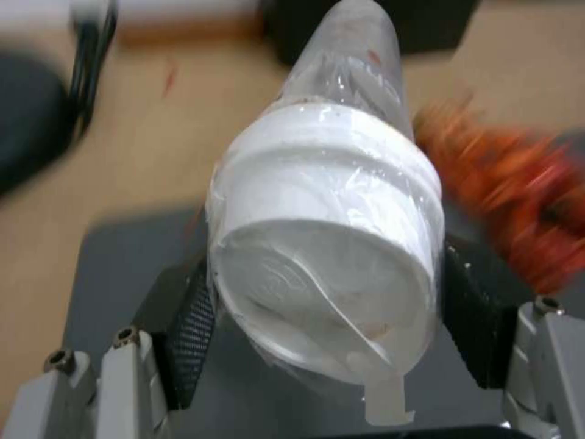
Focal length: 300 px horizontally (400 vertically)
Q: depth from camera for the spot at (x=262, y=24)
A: About 28.4 centimeters
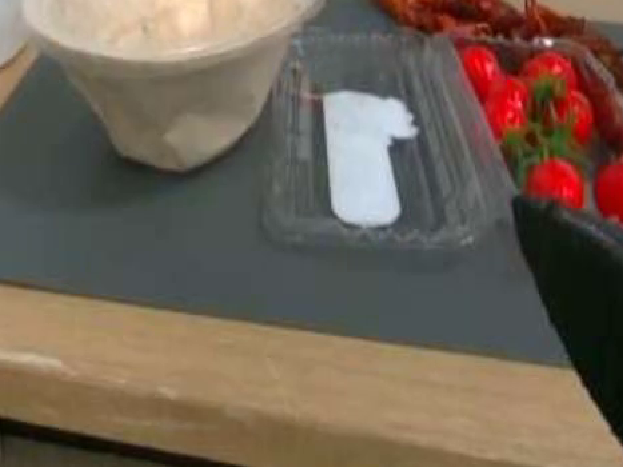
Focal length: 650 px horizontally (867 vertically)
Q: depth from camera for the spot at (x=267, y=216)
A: About 31.7 centimeters
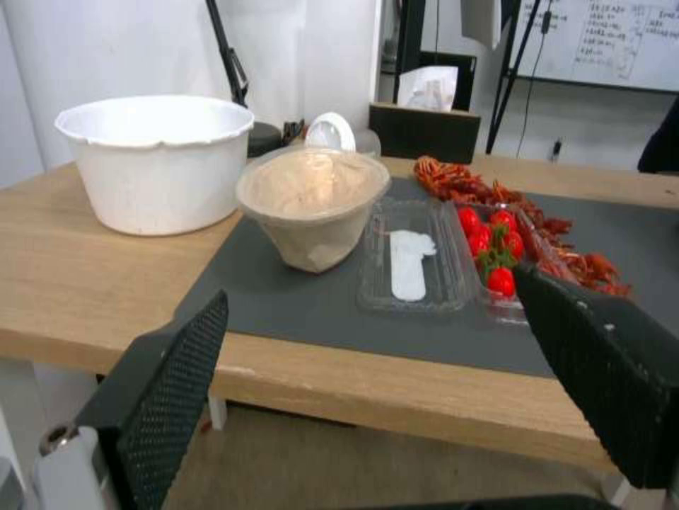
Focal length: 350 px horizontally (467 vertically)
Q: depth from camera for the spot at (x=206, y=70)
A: About 84.8 centimeters
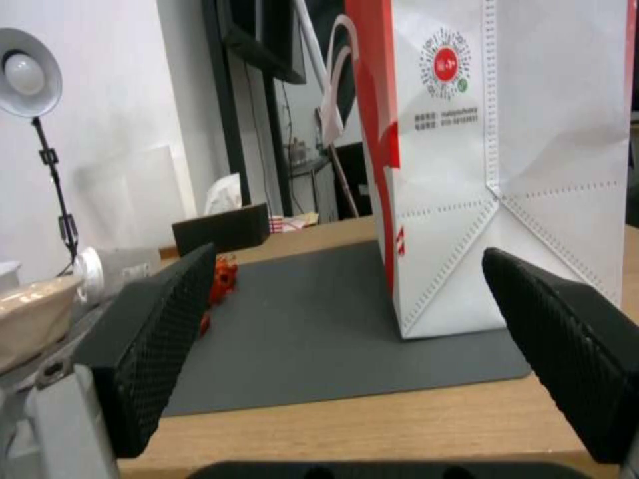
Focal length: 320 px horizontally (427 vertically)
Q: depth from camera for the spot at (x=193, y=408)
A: About 30.1 centimeters
